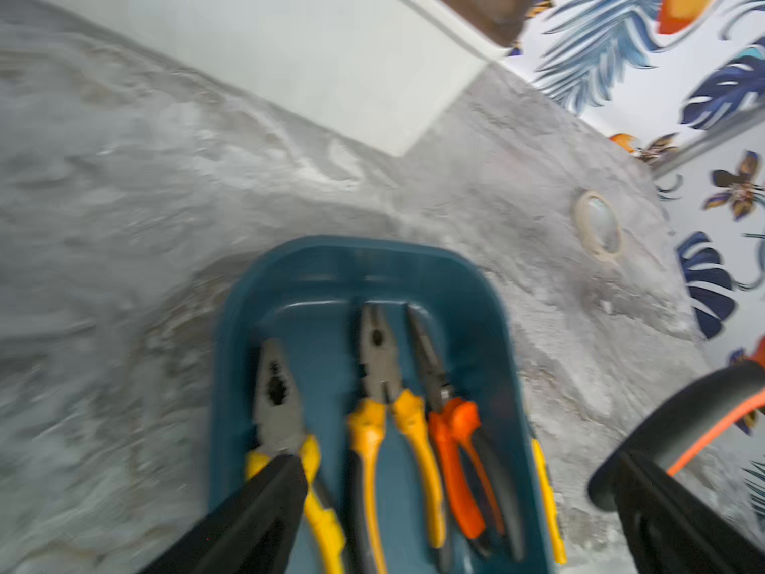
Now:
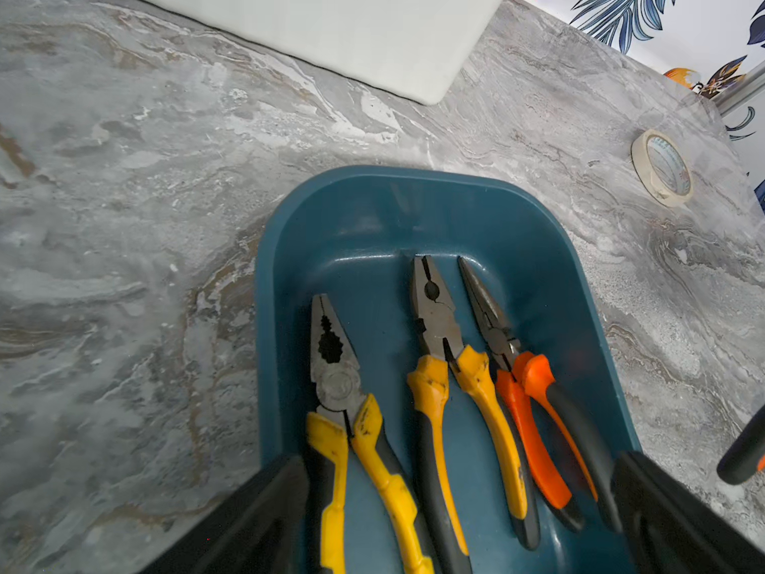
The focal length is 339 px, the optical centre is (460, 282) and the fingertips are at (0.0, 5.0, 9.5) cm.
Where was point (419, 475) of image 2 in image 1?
[348, 510]
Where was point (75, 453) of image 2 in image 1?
[11, 488]
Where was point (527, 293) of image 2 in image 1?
[464, 341]
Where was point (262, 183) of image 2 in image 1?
[224, 225]
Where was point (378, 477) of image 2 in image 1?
[311, 512]
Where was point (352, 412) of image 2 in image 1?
[292, 451]
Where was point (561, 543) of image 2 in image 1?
[471, 569]
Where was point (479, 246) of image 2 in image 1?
[425, 296]
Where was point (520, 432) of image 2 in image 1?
[445, 470]
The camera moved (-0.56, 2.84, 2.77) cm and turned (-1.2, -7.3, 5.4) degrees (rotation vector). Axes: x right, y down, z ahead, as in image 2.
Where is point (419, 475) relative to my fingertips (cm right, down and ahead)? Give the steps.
Same point in image 1: (348, 510)
Lens distortion: small, but non-square pixels can throw off triangulation
Depth ≈ 16.9 cm
Right of the camera ≈ -2.0 cm
Down from the camera ≈ 9.0 cm
From the fingertips = (right, down, depth) - fingertips = (-2.0, 9.0, 16.9) - (0.0, 5.0, 9.5) = (-2.0, 4.0, 7.4) cm
Between the fingers? no
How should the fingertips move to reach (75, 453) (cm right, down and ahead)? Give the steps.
Same point in image 1: (11, 488)
Lens distortion: small
Without the rotation = (11, 488) rotated by (1.2, 7.3, -5.4) degrees = (134, 485)
Shift in x = 134 - 75 = 59 px
Pixels from centre = 134 - 460 = -326 px
Depth = (focal length * move right - pixels from centre * move ahead) / shift = (339 * (-0.56) - (-326) * 2.77) / 59 = (-189.84 - (-903.02)) / 59 = 713.18 / 59 = 12.1 cm
Right of the camera ≈ -13.8 cm
Down from the camera ≈ 5.8 cm
From the fingertips = (right, down, depth) - fingertips = (-13.8, 5.8, 12.1) - (0.0, 5.0, 9.5) = (-13.8, 0.8, 2.6) cm
Between the fingers? no
